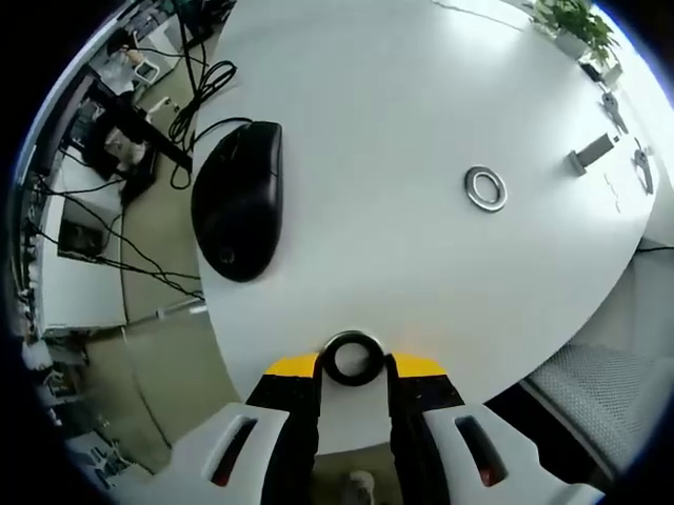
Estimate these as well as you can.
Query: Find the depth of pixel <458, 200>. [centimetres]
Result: 14.4 cm
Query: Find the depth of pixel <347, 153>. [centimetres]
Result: 15.1 cm
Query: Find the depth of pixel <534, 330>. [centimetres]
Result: 12.8 cm
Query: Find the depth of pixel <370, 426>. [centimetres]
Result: 12.4 cm
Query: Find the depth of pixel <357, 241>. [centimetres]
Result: 14.2 cm
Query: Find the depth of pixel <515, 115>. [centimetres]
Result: 15.6 cm
